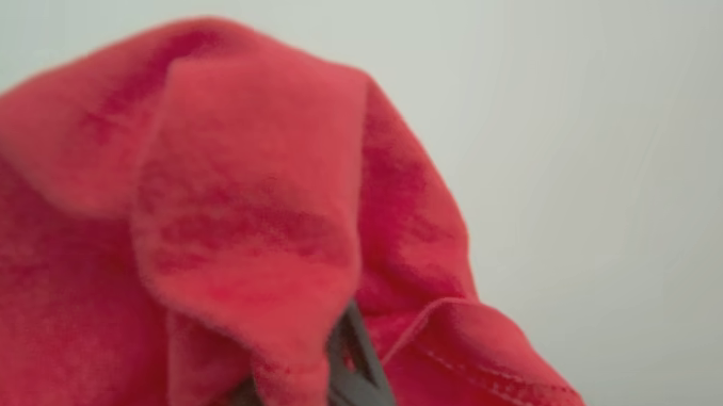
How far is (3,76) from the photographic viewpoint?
1.628 ft

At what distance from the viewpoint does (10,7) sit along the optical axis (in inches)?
19.09

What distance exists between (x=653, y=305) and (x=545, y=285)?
12.5 centimetres

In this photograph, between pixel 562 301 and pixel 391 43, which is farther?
pixel 562 301

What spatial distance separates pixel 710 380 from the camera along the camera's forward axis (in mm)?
571

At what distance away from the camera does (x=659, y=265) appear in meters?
0.604

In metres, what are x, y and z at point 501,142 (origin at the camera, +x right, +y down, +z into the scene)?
(0.141, -0.061, 0.559)

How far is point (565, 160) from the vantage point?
56.9 cm

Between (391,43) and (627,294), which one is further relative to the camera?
(627,294)

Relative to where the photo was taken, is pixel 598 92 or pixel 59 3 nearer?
pixel 59 3

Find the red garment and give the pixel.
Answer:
(66, 292)

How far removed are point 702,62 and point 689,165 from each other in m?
0.104

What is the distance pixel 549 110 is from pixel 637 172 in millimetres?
121

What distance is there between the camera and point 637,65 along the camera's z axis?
1.814ft

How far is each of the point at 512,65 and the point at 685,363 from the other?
38.0cm

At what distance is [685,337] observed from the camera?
0.584 meters

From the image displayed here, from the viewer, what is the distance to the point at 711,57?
0.557m

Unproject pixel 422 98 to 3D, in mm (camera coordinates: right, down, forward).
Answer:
(58, -103, 541)
